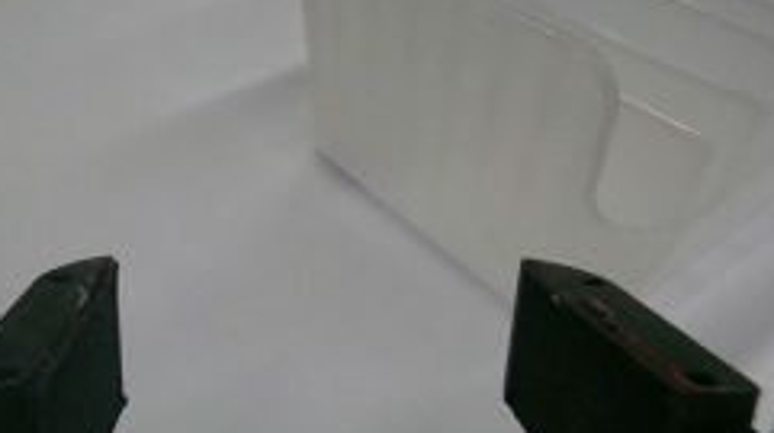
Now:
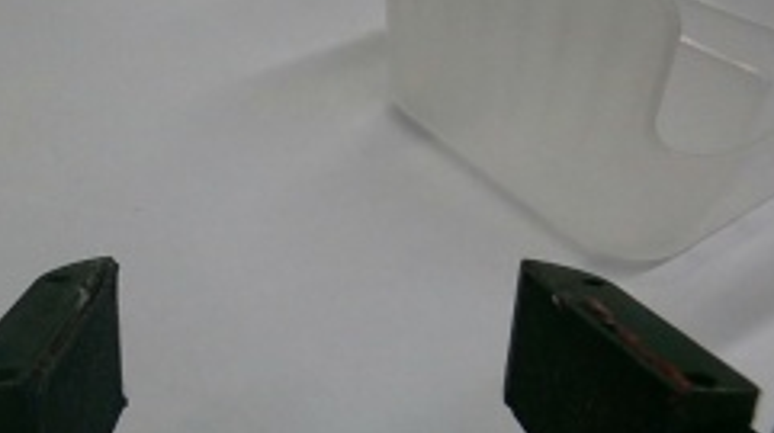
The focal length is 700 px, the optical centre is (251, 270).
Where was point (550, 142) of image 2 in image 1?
[485, 204]
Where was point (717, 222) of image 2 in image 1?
[662, 282]
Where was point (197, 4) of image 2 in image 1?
[112, 35]
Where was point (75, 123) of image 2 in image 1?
out of view
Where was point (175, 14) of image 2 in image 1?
[87, 47]
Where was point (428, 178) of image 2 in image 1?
[359, 233]
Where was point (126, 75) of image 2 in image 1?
[33, 118]
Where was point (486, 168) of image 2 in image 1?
[419, 223]
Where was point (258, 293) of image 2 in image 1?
[173, 378]
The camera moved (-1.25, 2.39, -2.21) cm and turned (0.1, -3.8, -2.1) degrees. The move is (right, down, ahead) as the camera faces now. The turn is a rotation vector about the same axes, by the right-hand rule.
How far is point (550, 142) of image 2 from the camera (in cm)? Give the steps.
Same point in image 1: (485, 204)
Lens distortion: small
Corrected for the turn = (485, 204) rotated by (-0.1, 3.8, 2.1) degrees = (540, 213)
Disparity in y = 213 - 142 = 71 px
Pixels from centre = 213 - 270 = -57 px
Depth = (focal length · move down - pixels from centre · move ahead) / disparity = (700 · 2.39 - (-57) · (-2.21)) / 71 = (1673 - 125.97) / 71 = 1547.03 / 71 = 21.8 cm
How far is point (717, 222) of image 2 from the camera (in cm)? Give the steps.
Same point in image 1: (662, 282)
Lens distortion: small
Corrected for the turn = (662, 282) rotated by (-0.1, 3.8, 2.1) degrees = (726, 300)
Disparity in y = 300 - 222 = 78 px
Pixels from centre = 300 - 270 = 30 px
Depth = (focal length · move down - pixels from centre · move ahead) / disparity = (700 · 2.39 - 30 · (-2.21)) / 78 = (1673 - (-66.3)) / 78 = 1739.3 / 78 = 22.3 cm
